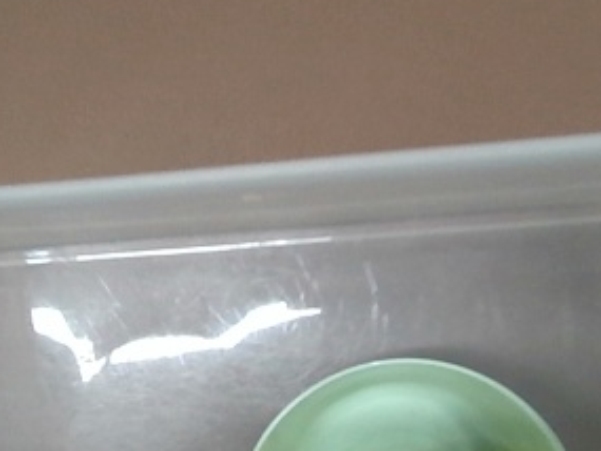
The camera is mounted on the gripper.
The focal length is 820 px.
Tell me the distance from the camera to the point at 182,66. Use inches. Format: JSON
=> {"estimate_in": 13.2}
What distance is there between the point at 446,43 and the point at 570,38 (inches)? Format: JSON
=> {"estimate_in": 1.9}
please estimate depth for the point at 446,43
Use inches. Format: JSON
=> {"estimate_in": 12.8}
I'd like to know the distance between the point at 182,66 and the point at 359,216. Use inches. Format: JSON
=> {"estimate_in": 3.7}
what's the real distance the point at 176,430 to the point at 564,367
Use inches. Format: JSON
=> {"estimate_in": 6.1}
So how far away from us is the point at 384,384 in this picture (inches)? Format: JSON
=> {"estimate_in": 12.4}
